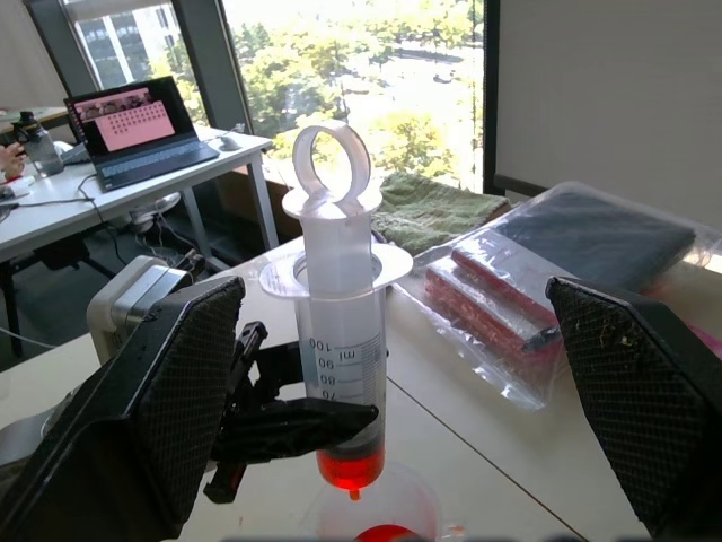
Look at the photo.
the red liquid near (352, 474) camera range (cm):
23.9
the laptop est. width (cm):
29.9
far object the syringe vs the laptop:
laptop
